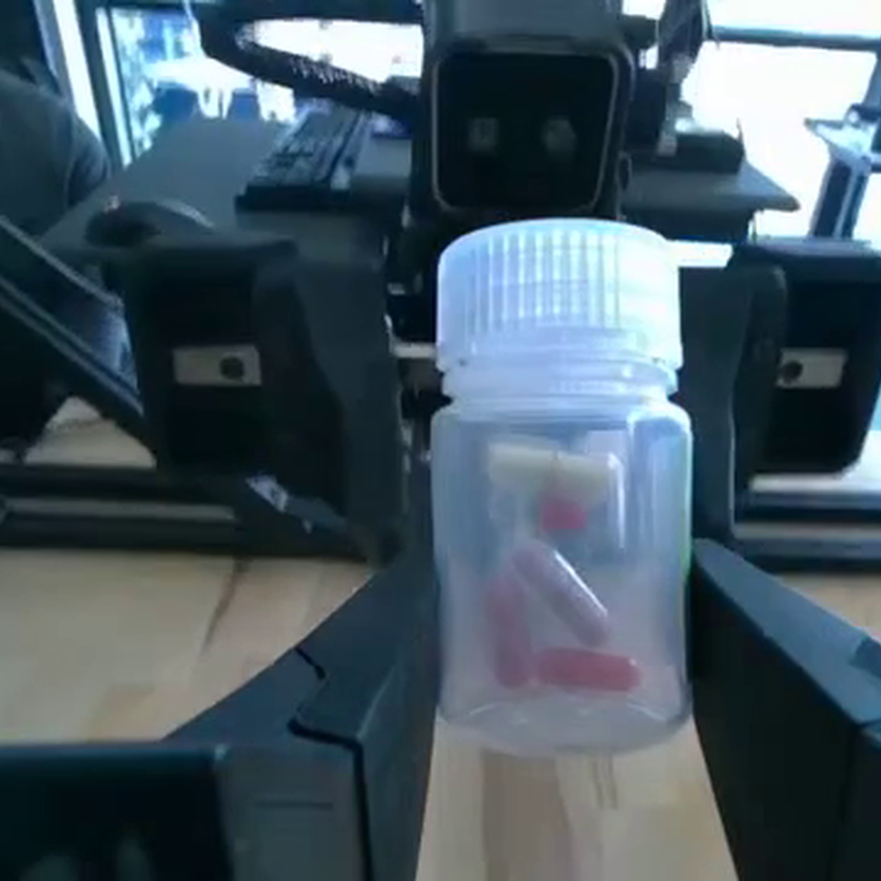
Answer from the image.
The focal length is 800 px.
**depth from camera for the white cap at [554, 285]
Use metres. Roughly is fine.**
The depth is 0.09 m.

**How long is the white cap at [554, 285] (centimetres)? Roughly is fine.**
About 3 cm.

